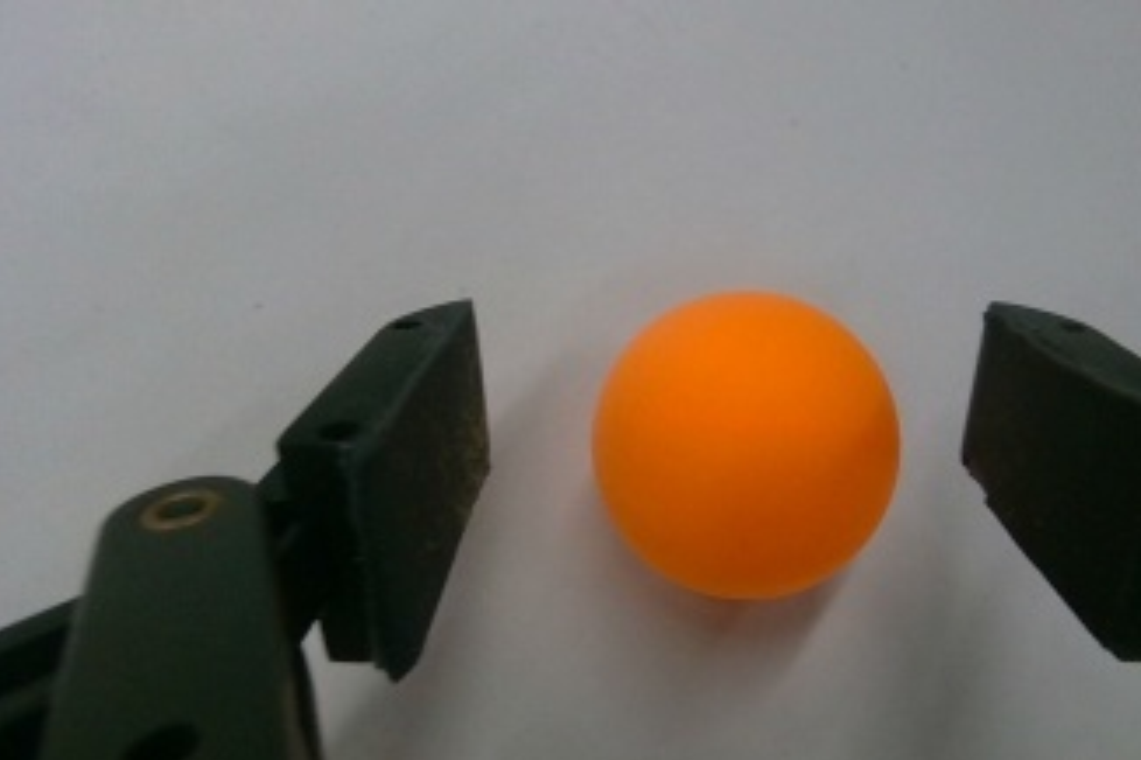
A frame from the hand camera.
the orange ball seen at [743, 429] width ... 4 centimeters
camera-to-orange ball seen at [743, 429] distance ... 8 centimeters
